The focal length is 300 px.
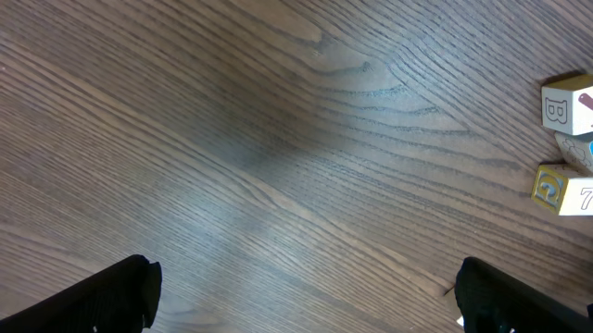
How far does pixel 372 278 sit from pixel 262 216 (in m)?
0.120

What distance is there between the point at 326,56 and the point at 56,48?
7.85 inches

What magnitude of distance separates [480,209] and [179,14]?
0.920 ft

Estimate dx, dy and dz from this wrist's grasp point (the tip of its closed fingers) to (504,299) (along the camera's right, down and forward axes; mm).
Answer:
(49, -3, -26)

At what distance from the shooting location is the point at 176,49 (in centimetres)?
21.7

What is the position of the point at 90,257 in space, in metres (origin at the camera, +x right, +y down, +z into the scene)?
(-0.199, 0.087, 0.286)

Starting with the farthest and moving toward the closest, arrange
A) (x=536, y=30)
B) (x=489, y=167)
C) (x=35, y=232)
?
(x=35, y=232), (x=489, y=167), (x=536, y=30)

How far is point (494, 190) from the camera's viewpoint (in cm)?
24.6

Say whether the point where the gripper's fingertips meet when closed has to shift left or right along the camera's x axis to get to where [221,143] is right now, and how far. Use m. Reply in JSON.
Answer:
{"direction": "left", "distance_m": 0.060}

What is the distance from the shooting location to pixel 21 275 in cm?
29.7

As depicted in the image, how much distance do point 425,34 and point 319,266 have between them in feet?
0.690

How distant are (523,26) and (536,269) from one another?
0.212m

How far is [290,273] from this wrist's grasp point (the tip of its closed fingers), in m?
0.200

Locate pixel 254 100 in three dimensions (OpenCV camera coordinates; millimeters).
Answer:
(-33, -51, 228)

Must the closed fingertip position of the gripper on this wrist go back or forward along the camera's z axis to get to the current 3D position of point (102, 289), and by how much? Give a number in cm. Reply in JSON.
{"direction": "back", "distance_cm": 1.9}

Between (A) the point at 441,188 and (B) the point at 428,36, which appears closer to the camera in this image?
(B) the point at 428,36

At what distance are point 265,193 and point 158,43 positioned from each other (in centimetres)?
14.0

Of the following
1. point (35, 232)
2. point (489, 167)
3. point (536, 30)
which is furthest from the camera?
point (35, 232)

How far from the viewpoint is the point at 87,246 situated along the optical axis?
28.2 cm

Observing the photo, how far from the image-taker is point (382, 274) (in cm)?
28.0

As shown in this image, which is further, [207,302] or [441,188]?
[207,302]

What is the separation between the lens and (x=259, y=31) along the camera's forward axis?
211mm

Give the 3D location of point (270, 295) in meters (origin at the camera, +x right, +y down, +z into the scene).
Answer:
(-0.027, 0.126, 0.294)

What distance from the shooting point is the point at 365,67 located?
217mm

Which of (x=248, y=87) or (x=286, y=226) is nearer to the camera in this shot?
(x=248, y=87)

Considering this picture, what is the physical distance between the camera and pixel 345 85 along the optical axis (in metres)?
0.222

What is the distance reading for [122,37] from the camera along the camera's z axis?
21.5 cm
